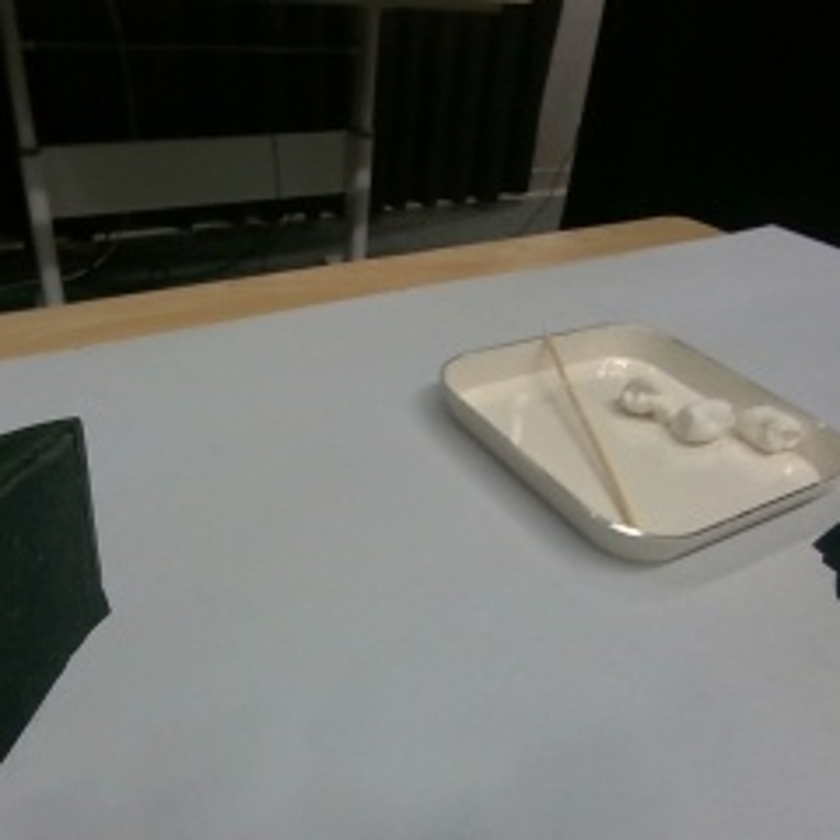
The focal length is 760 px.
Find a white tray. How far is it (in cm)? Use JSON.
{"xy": [708, 488], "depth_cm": 33.5}
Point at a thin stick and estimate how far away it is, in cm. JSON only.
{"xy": [610, 470], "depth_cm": 33.6}
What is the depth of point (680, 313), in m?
0.497
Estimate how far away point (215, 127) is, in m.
2.018
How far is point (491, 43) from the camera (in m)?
2.331
